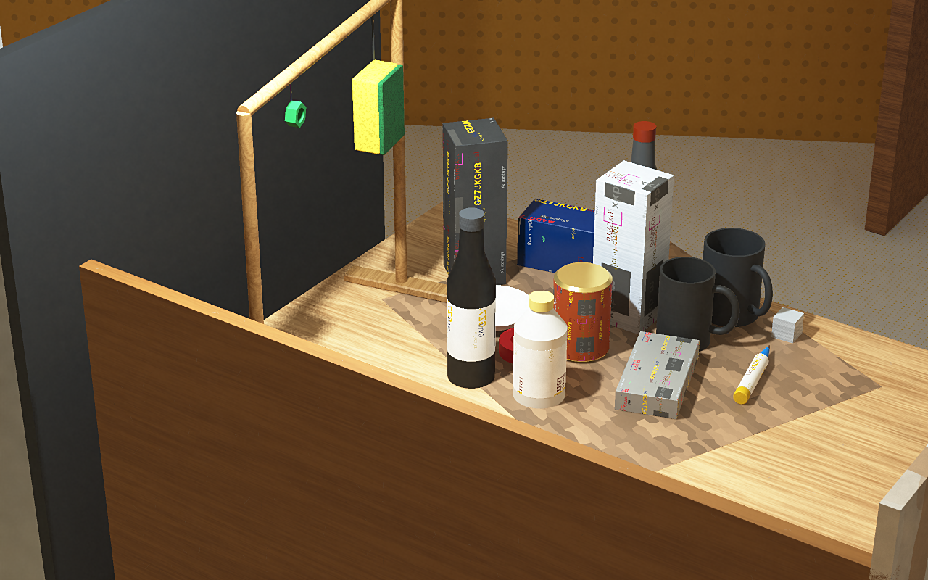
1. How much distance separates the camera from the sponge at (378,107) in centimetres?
~231 centimetres
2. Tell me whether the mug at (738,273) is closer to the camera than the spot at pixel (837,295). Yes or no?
yes
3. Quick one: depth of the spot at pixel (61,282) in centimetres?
~235 centimetres
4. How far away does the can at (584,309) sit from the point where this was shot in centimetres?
~238 centimetres
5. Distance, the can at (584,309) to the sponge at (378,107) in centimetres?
~36 centimetres
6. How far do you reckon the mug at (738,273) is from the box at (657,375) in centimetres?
~21 centimetres
